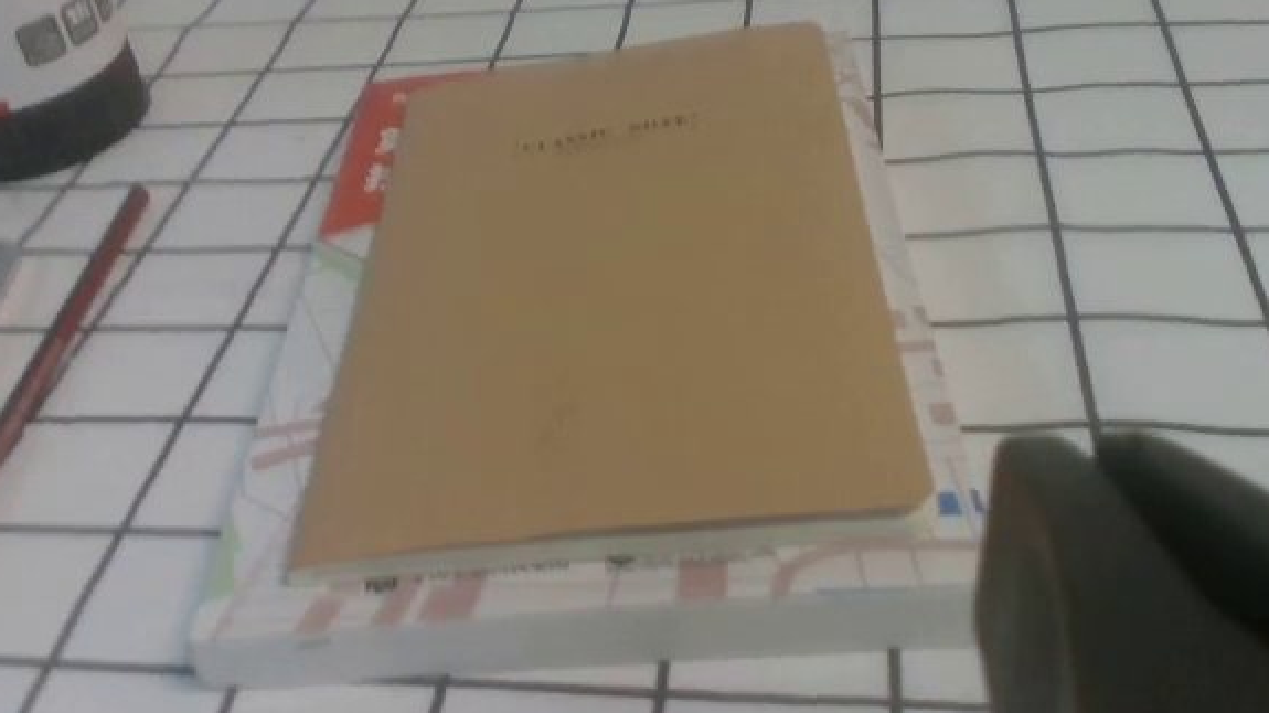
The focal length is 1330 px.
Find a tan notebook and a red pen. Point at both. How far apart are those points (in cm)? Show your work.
Tan notebook: at (623, 343), depth ~ 33.9 cm
Red pen: at (45, 365), depth ~ 40.8 cm
Gap in the image plane ~ 17.3 cm
Depth gap = 40.8 - 33.9 = 6.9 cm
Straight-line distance = sqrt(gap in the image plane**2 + depth gap**2) = sqrt(17.3**2 + 6.9**2) = 18.6 cm
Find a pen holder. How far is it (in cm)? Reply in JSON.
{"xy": [5, 45], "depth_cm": 48.3}
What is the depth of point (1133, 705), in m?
0.078
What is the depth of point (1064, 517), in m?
0.098
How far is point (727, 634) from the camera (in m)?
0.289
